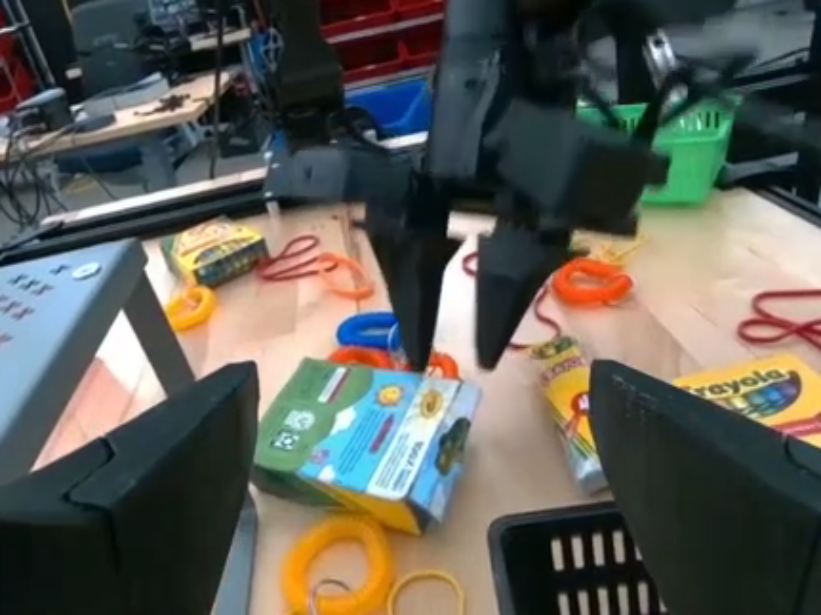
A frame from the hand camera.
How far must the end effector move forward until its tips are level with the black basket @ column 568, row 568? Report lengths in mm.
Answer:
69 millimetres
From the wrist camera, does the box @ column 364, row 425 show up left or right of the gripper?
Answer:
left
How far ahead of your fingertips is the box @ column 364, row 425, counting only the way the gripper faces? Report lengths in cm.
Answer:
16.4 centimetres
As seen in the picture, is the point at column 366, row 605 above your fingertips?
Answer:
no
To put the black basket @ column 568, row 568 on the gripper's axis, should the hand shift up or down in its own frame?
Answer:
down
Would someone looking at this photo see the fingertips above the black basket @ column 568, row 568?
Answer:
yes
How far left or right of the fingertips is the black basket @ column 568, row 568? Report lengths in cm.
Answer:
5.7 centimetres right
